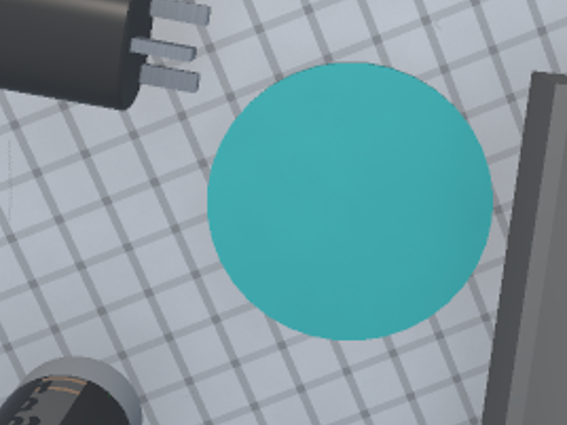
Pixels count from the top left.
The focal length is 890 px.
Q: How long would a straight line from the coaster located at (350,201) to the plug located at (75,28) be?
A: roughly 104 mm
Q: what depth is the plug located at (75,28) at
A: roughly 264 mm
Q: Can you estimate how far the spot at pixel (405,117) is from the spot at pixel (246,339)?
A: roughly 96 mm
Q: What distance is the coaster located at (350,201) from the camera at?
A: roughly 302 mm
